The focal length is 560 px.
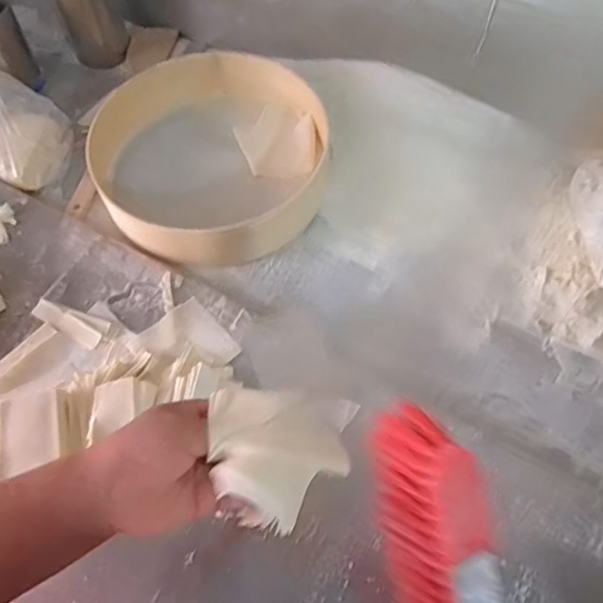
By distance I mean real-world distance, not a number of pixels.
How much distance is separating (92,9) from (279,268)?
1.662ft

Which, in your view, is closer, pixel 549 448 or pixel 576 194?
pixel 549 448

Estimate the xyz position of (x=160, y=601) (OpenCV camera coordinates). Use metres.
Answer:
(-0.122, 0.259, 0.479)

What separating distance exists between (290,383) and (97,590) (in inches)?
10.11

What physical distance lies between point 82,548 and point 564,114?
0.667 m

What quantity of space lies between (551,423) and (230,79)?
0.588 meters

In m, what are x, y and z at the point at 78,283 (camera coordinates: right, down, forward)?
(-0.264, -0.022, 0.649)

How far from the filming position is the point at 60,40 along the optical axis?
904 millimetres

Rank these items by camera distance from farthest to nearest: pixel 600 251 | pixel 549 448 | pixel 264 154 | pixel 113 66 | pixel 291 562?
pixel 113 66 → pixel 264 154 → pixel 600 251 → pixel 549 448 → pixel 291 562

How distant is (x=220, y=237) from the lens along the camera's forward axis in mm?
623

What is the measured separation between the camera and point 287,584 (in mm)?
486

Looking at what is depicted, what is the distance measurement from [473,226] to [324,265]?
0.618 ft

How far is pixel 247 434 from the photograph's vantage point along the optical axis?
14.28 inches

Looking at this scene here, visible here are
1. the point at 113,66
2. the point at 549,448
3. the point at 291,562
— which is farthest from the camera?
the point at 113,66

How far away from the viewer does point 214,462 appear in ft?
1.197

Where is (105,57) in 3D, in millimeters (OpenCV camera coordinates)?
(-310, -387, 867)

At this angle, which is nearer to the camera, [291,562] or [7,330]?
[291,562]

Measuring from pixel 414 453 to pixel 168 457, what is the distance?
0.501 feet

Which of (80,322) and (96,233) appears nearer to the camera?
(80,322)

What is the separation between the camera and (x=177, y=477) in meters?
0.361

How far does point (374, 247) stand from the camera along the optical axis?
0.692 m

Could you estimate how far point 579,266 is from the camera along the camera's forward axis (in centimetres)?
64.7

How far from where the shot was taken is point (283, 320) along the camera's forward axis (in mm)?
630
